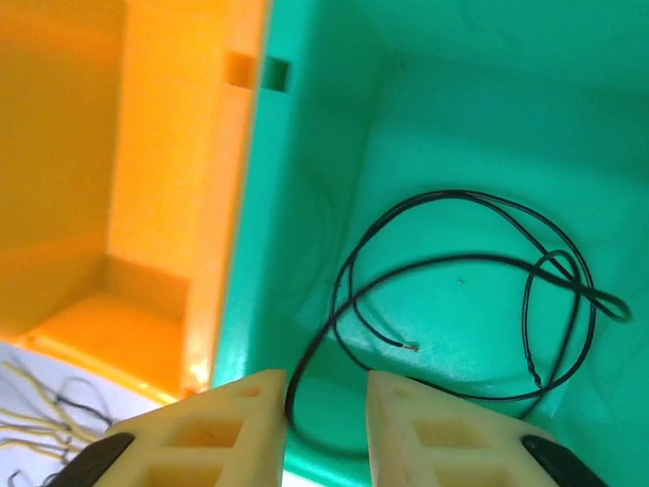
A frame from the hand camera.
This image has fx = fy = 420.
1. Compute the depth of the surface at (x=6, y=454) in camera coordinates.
29.3 centimeters
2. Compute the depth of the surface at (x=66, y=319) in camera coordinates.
19.4 centimeters
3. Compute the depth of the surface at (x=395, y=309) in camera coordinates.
17.2 centimeters
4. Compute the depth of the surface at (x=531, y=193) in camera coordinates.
14.7 centimeters
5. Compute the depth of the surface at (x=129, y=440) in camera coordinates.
6.2 centimeters
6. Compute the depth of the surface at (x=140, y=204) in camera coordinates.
20.2 centimeters
